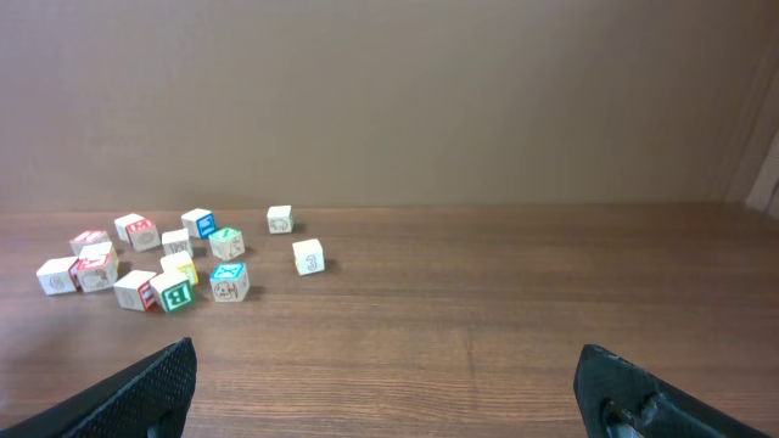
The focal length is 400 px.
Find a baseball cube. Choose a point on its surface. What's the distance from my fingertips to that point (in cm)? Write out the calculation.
Where the fingertips would meet: pixel (384, 362), depth ≈ 9.5 cm
Baseball cube: pixel (228, 278), depth ≈ 40.9 cm
Ahead = object depth - fingertip depth = 40.9 - 9.5 = 31.4 cm
Right of the fingertips ≈ -16.3 cm
Down from the fingertips ≈ 2.8 cm
Total distance = √(ahead² + right² + down²) = √(31.4² + (-16.3)² + 2.8²) = 35.5 cm
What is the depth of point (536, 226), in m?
0.560
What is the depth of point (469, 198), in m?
0.637
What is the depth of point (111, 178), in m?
0.632
